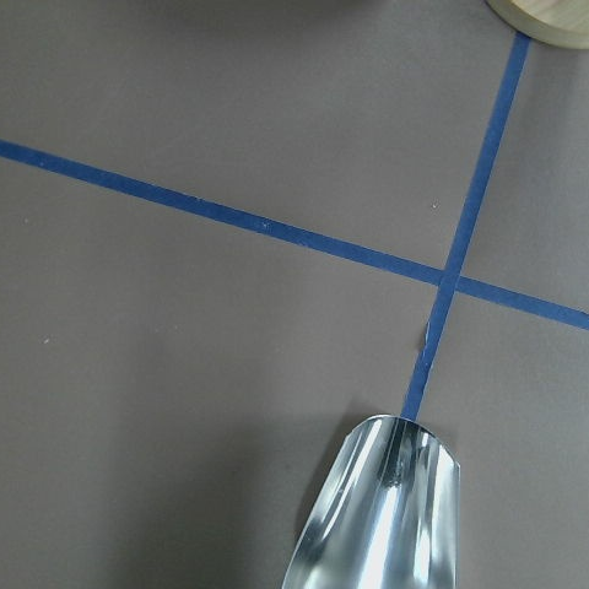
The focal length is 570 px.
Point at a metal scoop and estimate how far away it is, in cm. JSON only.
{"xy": [382, 524], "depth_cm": 32.7}
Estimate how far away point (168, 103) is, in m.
0.344
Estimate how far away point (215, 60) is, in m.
0.344
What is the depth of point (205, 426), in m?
0.347
